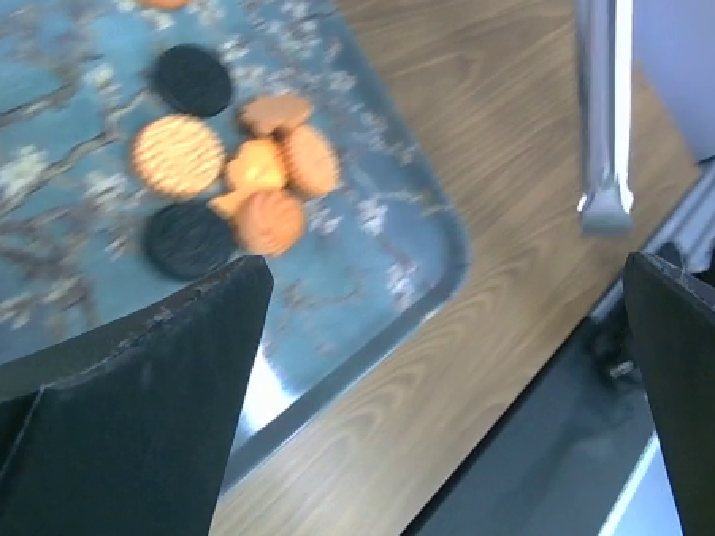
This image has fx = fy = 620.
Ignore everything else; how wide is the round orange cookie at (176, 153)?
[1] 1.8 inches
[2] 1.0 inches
[1] 1.8 inches
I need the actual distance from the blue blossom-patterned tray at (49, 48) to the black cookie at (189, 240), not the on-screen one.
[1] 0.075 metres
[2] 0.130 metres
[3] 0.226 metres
[2] 0.130 metres
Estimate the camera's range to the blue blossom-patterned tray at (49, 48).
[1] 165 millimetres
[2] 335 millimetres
[2] 335 millimetres
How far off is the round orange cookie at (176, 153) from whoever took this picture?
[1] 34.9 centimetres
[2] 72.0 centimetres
[1] 34.9 centimetres
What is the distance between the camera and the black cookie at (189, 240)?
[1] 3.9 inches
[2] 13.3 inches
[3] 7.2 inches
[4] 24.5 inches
[2] 13.3 inches
